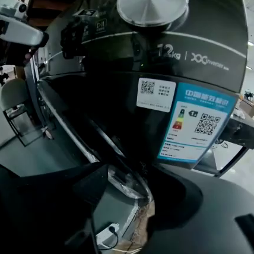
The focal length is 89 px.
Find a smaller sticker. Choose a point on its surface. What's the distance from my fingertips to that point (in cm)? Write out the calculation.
Where the fingertips would meet: at (125, 161), depth ≈ 10.7 cm
Smaller sticker: at (155, 94), depth ≈ 8.8 cm
Ahead = object depth − fingertip depth = 8.8 − 10.7 = -1.9 cm
Right of the fingertips ≈ 3.3 cm
Down from the fingertips ≈ -7.9 cm
Distance = √(ahead² + right² + down²) = √((-1.9)² + 3.3² + (-7.9)²) = 8.8 cm
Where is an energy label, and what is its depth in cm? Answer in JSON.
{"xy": [197, 122], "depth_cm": 8.5}
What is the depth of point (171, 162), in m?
0.125
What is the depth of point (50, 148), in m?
0.759
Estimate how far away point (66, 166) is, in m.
0.647
